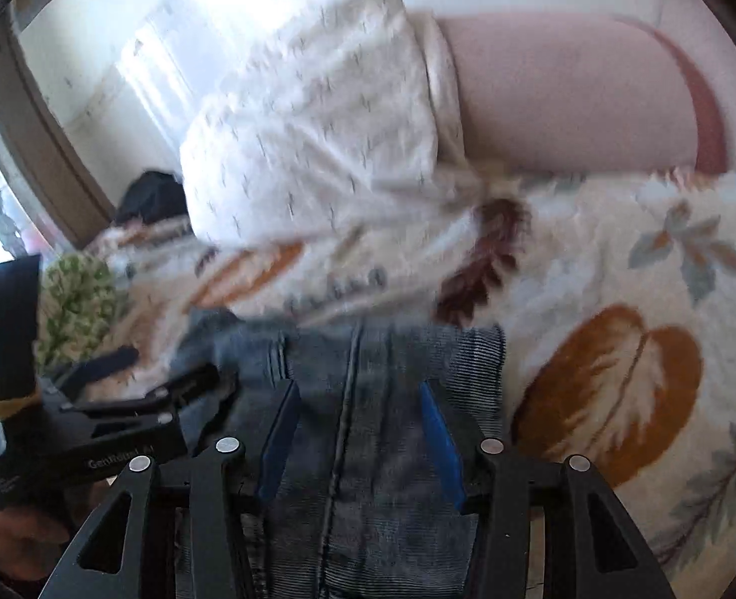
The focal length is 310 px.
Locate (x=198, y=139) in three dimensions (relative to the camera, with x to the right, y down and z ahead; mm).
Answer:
(-234, -226, 340)

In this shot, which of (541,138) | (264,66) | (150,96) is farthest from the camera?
(150,96)

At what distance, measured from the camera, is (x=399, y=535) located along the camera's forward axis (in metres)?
0.088

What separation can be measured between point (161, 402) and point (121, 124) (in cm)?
109.7

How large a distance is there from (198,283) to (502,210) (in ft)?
1.209

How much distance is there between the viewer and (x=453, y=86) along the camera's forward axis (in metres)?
0.260

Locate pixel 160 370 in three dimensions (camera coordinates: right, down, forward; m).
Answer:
(-0.218, 0.073, 0.264)

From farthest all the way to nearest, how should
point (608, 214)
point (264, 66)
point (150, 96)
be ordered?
point (150, 96) > point (264, 66) > point (608, 214)

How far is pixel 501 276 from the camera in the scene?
204 mm

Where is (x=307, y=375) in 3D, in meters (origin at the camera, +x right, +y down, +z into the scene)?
(-0.028, 0.035, 0.136)

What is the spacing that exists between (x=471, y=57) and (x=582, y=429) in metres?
0.358

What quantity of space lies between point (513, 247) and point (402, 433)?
173 mm

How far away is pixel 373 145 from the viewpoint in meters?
0.251

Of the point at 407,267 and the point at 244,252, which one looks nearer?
the point at 407,267

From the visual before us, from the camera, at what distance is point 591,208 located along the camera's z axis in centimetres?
22.5

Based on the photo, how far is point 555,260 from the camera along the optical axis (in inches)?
7.84

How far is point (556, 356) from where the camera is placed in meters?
0.155

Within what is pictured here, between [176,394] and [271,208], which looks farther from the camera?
[271,208]

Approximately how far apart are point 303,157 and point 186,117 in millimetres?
872

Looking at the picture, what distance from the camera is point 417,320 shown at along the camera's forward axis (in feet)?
0.682

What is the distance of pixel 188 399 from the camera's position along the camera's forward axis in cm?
13.3

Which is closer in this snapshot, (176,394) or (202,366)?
(176,394)

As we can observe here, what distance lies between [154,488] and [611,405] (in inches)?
7.89
